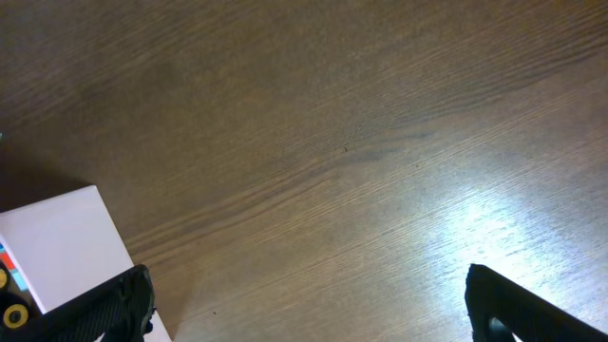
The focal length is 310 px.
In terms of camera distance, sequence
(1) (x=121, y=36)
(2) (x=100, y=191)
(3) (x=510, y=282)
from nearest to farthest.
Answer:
(3) (x=510, y=282) → (1) (x=121, y=36) → (2) (x=100, y=191)

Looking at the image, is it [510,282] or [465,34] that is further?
[465,34]

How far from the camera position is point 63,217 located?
247mm

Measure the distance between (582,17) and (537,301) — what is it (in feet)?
1.101

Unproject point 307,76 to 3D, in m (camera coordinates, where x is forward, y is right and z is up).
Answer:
(0.285, 0.006, 0.086)

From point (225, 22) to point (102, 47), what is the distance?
0.116 m

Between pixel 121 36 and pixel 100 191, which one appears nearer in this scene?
pixel 121 36

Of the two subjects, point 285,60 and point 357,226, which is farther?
point 357,226

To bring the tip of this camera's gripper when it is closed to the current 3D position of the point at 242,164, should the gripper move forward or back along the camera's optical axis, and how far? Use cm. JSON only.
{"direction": "forward", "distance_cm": 20.2}

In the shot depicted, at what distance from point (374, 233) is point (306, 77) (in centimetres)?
16.5

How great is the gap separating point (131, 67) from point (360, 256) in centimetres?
28.5

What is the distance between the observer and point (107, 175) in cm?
29.8

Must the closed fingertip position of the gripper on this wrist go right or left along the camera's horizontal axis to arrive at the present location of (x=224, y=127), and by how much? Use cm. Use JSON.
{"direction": "left", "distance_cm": 7.2}

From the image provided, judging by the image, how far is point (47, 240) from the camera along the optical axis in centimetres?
22.6

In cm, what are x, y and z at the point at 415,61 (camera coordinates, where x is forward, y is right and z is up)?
(28.4, 10.6, 10.0)

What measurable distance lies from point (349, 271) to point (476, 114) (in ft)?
0.644

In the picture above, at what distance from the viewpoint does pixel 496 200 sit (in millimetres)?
303

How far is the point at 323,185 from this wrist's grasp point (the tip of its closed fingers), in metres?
0.207

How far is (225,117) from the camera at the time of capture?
0.290 meters

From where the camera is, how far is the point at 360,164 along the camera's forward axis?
0.975 feet

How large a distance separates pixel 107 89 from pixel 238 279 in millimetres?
223

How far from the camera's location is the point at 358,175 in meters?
0.298

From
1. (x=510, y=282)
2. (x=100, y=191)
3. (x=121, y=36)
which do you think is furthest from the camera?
(x=100, y=191)

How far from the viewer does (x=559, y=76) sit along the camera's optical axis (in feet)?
0.938

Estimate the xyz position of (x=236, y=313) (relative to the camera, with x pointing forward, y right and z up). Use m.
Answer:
(0.319, -0.068, -0.149)

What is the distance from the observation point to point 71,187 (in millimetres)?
300

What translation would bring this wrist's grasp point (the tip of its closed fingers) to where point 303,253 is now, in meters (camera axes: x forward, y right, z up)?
(0.215, 0.002, -0.049)
